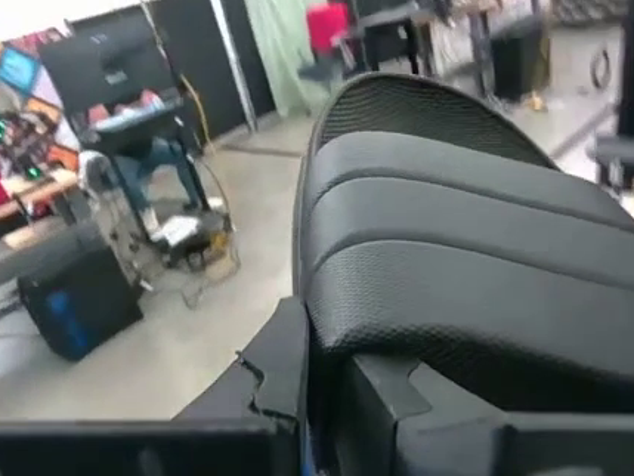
The straight-line distance between the surface at (455, 336) and the surface at (334, 306) is 22 mm.
The surface at (476, 188) sits 137 mm from the camera.
Between the wide strap at (472, 221) and the surface at (135, 302), the greater distance from the camera belongs to the surface at (135, 302).
Between the surface at (8, 197) and the surface at (84, 42), the lens is nearest to the surface at (8, 197).
Looking through the camera, the surface at (588, 337) is about 102 mm away.
In the real scene, the surface at (84, 42) and the wide strap at (472, 221) are separated by 3127 mm, point to point.
From the look of it, the surface at (334, 306) is 91 mm from the camera.
The surface at (455, 336) is at a depth of 89 mm.
